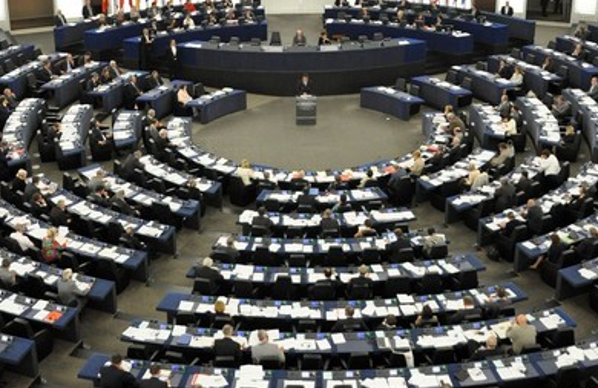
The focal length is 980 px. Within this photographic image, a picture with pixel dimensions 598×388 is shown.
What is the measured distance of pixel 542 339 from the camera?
1604 cm

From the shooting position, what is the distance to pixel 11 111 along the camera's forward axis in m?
26.8

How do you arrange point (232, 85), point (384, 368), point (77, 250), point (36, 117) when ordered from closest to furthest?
1. point (384, 368)
2. point (77, 250)
3. point (36, 117)
4. point (232, 85)

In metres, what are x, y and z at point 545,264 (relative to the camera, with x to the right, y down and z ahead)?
(4.77, 1.36, 19.09)

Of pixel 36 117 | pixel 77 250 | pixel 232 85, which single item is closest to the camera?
pixel 77 250

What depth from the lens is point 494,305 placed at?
16.8 meters

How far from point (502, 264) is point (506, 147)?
4352mm

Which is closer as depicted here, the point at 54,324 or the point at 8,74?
the point at 54,324

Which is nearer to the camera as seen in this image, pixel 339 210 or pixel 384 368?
pixel 384 368

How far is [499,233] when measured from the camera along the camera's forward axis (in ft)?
65.8

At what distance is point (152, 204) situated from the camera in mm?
21412

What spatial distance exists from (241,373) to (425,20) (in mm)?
22364

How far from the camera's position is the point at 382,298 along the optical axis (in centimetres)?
1777

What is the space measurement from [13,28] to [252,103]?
1311cm

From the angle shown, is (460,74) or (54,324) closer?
(54,324)

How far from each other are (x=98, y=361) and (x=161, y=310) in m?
2.15

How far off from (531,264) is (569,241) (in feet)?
3.02

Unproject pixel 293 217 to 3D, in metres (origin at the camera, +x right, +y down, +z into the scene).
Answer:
(-0.11, 0.48, 20.81)

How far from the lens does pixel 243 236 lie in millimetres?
19839

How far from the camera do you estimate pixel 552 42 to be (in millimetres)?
32763

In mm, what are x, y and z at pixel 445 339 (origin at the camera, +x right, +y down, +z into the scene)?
(2310, 2283, 15662)

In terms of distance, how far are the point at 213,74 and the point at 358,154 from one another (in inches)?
294

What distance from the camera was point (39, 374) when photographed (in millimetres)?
16138
